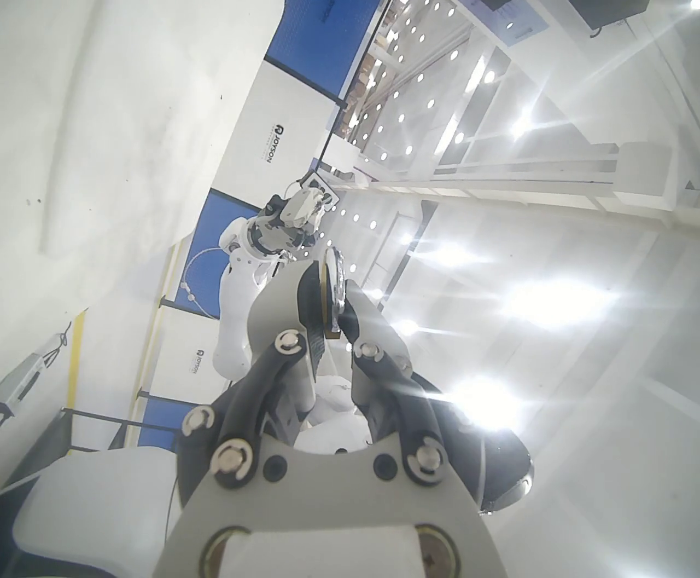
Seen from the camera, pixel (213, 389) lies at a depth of 398 centimetres.
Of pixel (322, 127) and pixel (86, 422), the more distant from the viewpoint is pixel (322, 127).
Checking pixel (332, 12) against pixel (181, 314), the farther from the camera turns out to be pixel (181, 314).
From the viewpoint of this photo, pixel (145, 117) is 25 centimetres away.
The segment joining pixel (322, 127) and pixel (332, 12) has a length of 104 centimetres.
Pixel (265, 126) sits 270 centimetres from the camera.
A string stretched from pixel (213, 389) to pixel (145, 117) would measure 448 centimetres.
